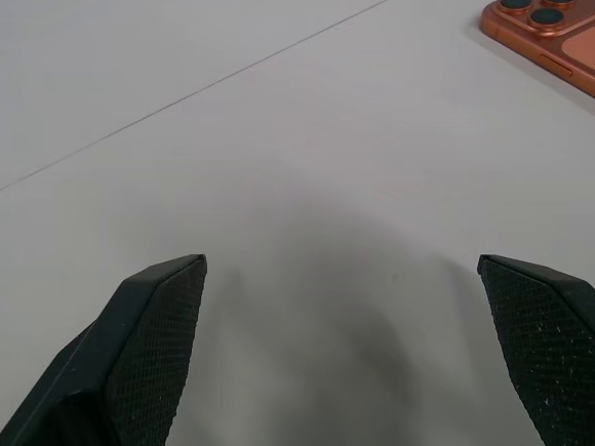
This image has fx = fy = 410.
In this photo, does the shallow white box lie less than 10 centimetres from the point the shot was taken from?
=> shallow white box not found
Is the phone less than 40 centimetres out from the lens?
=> yes
